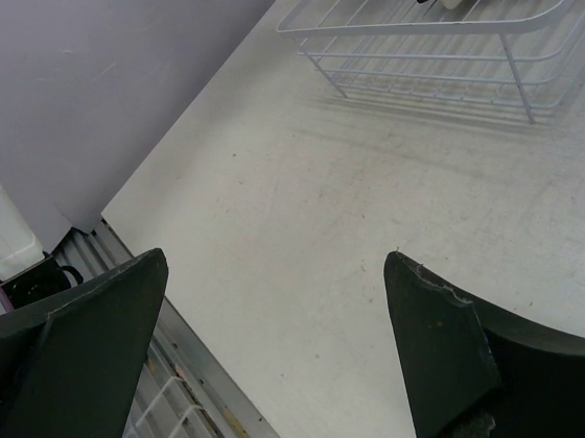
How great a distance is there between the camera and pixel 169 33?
0.771 metres

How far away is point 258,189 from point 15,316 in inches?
17.53

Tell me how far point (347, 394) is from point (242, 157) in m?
0.367

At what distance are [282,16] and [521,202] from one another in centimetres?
61.6

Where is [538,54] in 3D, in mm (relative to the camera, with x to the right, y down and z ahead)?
(236, -158, 388)

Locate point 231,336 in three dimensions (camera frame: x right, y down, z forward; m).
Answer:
(-0.063, 0.120, 0.420)

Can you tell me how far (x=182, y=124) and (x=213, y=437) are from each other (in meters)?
0.563

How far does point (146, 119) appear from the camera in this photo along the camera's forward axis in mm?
796

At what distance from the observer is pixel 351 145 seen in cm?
47.1

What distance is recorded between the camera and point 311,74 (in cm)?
60.1

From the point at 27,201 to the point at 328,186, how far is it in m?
0.570

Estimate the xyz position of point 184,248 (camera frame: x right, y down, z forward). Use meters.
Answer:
(-0.145, 0.040, 0.549)

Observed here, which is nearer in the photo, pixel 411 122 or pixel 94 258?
pixel 411 122

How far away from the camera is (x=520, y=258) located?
301mm

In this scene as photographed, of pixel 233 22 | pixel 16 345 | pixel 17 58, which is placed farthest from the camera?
pixel 233 22

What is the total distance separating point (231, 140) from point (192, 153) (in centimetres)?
8.8

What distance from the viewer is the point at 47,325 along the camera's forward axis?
0.256ft

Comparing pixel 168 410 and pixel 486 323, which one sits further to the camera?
pixel 168 410

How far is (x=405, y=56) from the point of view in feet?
1.493

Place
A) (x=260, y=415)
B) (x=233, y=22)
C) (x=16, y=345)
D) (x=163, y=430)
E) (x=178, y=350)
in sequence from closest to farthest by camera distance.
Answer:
(x=16, y=345) < (x=260, y=415) < (x=163, y=430) < (x=178, y=350) < (x=233, y=22)

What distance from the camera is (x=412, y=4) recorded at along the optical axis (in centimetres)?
54.8

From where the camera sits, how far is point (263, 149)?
0.568 metres

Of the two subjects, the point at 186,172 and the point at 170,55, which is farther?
the point at 170,55
